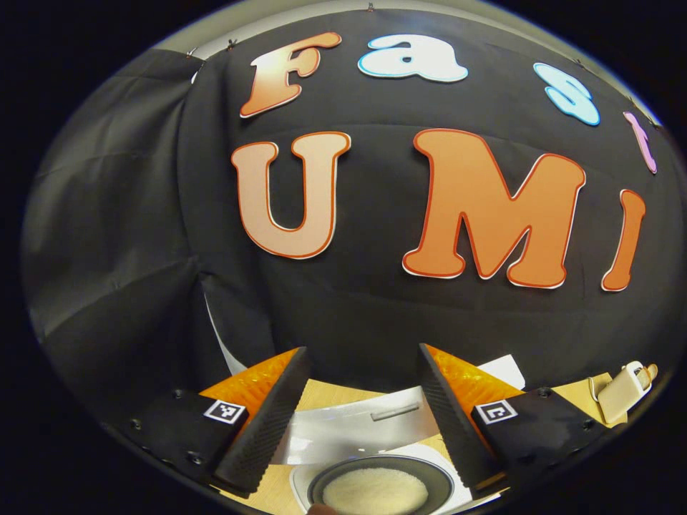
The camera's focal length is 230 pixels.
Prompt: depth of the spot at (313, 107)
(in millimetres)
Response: Somewhere near 380 mm.

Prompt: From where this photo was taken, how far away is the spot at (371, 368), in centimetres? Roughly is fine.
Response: Close to 54 cm.

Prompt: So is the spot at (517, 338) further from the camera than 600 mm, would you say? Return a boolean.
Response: false

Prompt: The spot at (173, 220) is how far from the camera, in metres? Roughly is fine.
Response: Close to 0.55 m.

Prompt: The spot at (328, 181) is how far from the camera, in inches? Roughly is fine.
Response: I'd say 16 in.

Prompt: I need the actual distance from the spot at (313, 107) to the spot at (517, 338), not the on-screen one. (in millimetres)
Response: roughly 729 mm

